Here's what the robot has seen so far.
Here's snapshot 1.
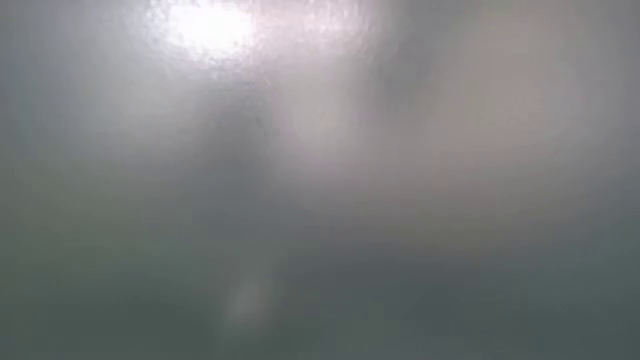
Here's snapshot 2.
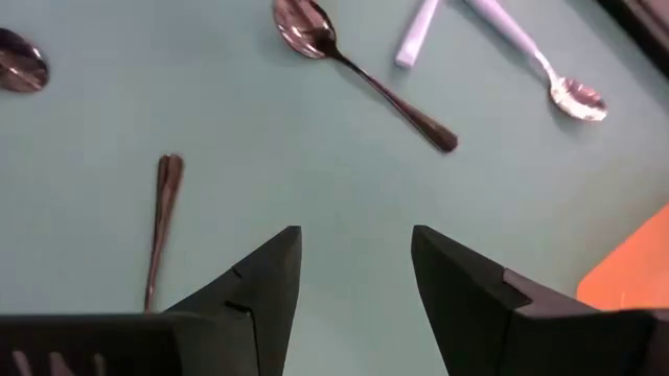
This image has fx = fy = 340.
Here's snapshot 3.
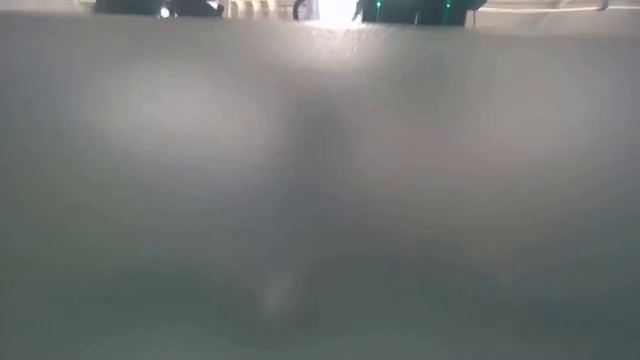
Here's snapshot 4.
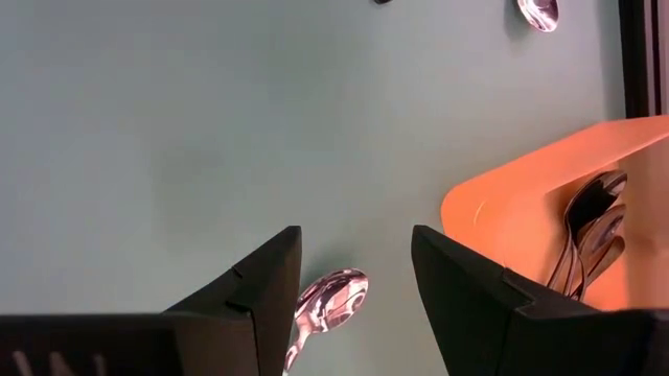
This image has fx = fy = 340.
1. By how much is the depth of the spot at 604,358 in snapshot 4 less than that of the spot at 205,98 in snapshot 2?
20.5cm
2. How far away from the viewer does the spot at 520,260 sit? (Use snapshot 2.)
24.3cm
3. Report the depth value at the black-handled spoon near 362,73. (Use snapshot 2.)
26.0cm
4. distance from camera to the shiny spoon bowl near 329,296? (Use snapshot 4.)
21.6cm
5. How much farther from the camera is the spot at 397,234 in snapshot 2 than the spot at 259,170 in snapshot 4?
3.7cm
